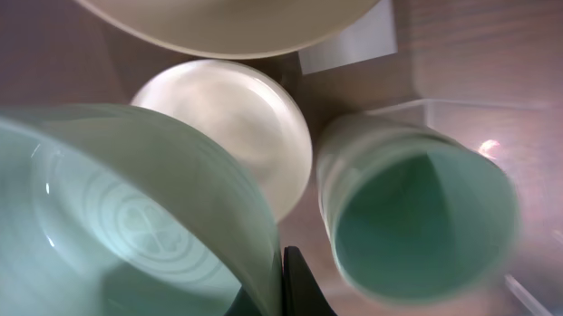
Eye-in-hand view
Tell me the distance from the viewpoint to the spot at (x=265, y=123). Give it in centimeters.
22.2 centimeters

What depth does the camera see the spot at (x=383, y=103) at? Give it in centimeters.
23.7 centimeters

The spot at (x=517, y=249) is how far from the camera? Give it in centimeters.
29.1 centimeters

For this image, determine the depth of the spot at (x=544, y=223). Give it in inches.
11.1 inches

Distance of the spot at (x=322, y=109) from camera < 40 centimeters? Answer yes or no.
yes

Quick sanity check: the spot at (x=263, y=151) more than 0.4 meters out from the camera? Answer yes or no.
no

